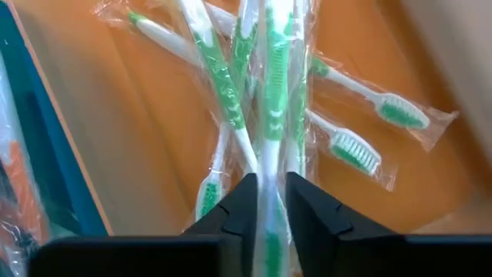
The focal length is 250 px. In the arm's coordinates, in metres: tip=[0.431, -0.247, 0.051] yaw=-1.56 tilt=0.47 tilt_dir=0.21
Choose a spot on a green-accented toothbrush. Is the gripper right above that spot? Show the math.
Green-accented toothbrush: pixel (397, 111)
Where the gripper would land: (275, 178)
Offset right in the image ~ 0.070 m
Offset up in the image ~ 0.037 m
Image right, in the arm's axes = (cos(yaw), sin(yaw)) = (cos(-1.56), sin(-1.56)) = (0.011, -1.000)
Image up, in the arm's axes = (-sin(yaw), cos(yaw)) = (1.000, 0.011)
Move = offset right * image right + offset up * image up = 0.070 * (0.011, -1.000) + 0.037 * (1.000, 0.011) = (0.038, -0.070) m
Target = tip + move = (0.431, -0.247) + (0.038, -0.070) = (0.469, -0.317) m
Distance to move = sqrt(0.038**2 + (-0.070)**2) = 0.080 m
Lined up (within 0.02 m)? 0.080 >= 0.02, so no
